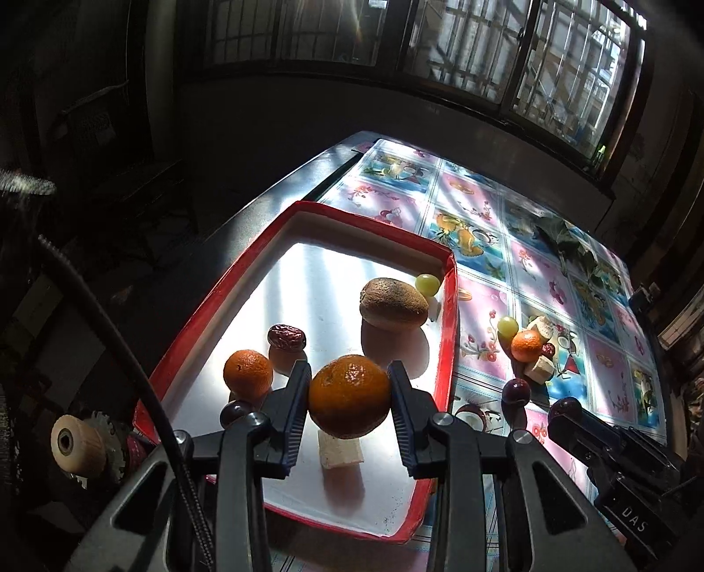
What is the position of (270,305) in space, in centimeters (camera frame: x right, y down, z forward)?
(-7.3, 0.7, 24.6)

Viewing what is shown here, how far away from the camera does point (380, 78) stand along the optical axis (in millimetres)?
1034

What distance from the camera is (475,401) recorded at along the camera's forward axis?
0.705 feet

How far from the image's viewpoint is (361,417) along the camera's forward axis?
0.094m

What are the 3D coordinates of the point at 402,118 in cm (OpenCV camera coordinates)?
(25.6, -86.1, 108.1)

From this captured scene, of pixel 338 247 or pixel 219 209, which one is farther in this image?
pixel 219 209

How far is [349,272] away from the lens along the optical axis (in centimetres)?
28.9

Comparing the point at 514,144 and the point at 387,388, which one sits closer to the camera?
the point at 387,388

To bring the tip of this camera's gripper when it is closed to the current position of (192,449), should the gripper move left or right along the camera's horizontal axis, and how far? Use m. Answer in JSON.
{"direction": "left", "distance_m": 0.046}

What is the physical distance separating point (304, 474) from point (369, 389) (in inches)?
4.50

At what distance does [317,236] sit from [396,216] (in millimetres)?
133

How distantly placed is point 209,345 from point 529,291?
395 millimetres

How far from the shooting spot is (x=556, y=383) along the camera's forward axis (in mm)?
234

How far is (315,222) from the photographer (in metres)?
0.321

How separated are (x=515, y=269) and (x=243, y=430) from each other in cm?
40.4

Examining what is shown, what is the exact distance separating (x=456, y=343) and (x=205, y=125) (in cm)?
187.1

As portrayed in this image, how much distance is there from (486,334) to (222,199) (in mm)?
1795

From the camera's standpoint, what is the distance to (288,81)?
42.14 inches

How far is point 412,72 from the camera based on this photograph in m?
0.984

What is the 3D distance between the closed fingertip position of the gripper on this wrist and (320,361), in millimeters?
92

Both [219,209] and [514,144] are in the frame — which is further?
[219,209]

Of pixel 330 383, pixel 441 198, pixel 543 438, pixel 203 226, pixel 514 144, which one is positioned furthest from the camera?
pixel 203 226

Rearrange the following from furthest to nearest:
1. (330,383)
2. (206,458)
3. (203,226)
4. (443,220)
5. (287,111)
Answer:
(203,226) > (287,111) > (443,220) > (330,383) > (206,458)

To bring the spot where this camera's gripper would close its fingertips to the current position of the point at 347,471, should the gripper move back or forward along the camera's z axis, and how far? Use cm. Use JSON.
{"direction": "forward", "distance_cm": 3.4}

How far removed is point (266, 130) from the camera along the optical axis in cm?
129.4

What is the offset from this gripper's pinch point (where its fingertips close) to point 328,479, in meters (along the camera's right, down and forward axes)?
(-0.014, 0.092, 0.028)

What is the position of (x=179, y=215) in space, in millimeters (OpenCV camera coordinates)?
(-1075, -522, 1420)
